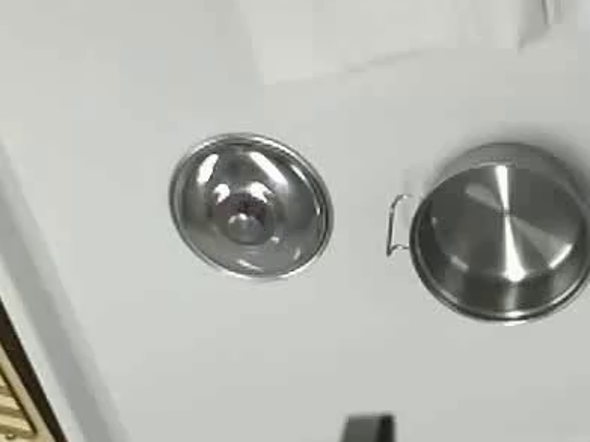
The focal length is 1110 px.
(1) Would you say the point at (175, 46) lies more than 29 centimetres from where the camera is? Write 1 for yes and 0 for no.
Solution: 1
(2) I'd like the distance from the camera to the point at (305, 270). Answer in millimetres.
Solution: Approximately 657 millimetres.
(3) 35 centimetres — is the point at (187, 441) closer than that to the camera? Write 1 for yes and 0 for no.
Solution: 0
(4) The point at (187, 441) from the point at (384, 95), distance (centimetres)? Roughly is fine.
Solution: Around 29 centimetres, point to point.
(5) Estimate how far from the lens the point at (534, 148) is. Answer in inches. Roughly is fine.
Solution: That's 23 inches.
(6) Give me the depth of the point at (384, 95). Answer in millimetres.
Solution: Estimated at 593 millimetres.
